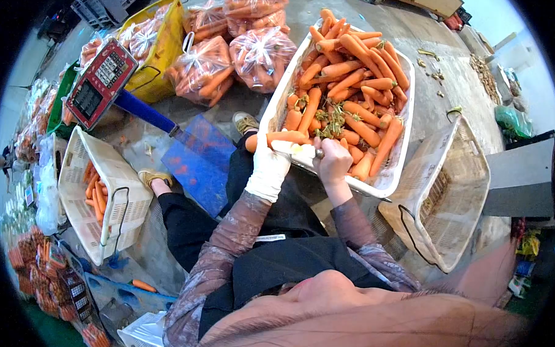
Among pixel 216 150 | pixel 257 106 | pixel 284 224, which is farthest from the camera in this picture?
pixel 257 106

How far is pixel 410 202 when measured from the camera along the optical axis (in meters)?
0.568

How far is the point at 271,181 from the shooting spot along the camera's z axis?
1.183 ft

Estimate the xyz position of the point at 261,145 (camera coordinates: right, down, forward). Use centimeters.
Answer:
(-3.3, -5.9, 39.8)

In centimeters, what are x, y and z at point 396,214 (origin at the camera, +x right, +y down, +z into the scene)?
(49.1, 16.6, 65.6)

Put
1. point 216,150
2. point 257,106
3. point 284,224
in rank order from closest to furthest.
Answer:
point 284,224, point 216,150, point 257,106

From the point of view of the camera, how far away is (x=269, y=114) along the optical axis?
527 millimetres

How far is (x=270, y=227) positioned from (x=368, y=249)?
235mm

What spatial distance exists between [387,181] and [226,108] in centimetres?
78.6

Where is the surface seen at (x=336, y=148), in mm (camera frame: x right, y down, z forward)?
(131, -56, 399)

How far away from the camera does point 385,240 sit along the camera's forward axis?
0.853m

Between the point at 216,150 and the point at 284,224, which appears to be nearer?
the point at 284,224

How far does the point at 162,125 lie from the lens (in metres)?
0.697

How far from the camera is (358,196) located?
82.0 centimetres

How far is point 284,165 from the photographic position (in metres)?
0.379

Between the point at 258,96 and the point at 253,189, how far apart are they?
27.05 inches

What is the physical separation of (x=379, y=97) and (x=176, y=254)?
3.095 ft

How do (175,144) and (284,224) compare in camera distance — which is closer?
(284,224)

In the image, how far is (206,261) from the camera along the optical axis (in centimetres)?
31.6

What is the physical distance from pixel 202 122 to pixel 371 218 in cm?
93.2

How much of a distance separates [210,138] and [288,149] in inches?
21.57

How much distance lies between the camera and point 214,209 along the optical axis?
76.8 cm
